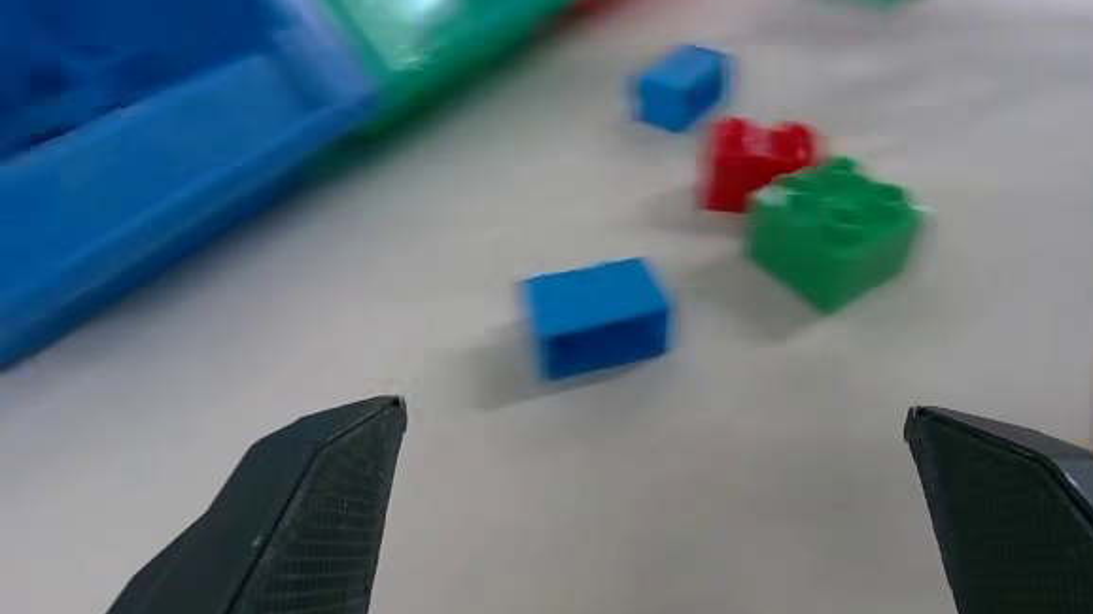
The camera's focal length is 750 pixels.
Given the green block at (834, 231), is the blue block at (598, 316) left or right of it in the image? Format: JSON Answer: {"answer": "left"}
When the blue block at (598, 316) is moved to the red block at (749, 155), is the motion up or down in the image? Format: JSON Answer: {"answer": "up"}
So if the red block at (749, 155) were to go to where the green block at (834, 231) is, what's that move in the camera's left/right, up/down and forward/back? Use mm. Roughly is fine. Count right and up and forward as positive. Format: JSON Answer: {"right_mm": 17, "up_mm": -27, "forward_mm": -26}
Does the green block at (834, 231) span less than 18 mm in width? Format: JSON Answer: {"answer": false}
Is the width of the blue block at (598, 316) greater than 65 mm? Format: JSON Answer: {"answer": false}
